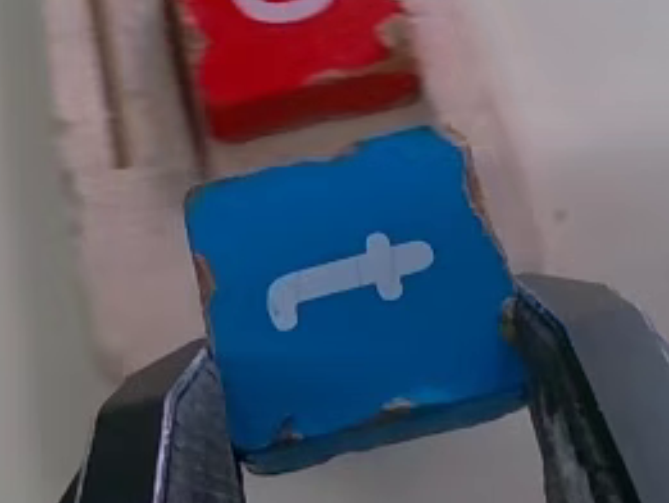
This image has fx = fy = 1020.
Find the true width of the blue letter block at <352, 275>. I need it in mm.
Approximately 30 millimeters.
